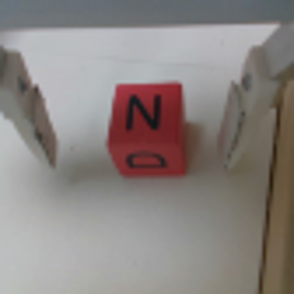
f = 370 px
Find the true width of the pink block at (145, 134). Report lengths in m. 0.032 m.
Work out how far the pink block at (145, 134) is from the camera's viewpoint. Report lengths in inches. 6.5 in.
